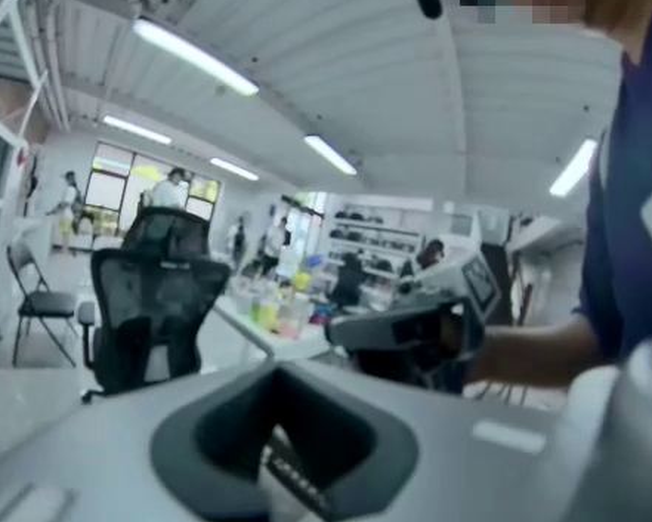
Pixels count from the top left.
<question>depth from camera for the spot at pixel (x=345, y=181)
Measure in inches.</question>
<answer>171.3 inches</answer>
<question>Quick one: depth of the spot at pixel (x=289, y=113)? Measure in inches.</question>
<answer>92.9 inches</answer>
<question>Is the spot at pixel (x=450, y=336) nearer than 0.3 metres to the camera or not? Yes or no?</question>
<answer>yes</answer>
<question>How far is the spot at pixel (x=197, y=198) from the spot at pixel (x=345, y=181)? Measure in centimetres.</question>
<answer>305.2 centimetres</answer>
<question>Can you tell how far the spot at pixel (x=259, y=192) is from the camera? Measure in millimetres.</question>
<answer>4472 millimetres</answer>
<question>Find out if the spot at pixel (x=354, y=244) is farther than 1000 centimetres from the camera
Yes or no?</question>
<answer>no</answer>
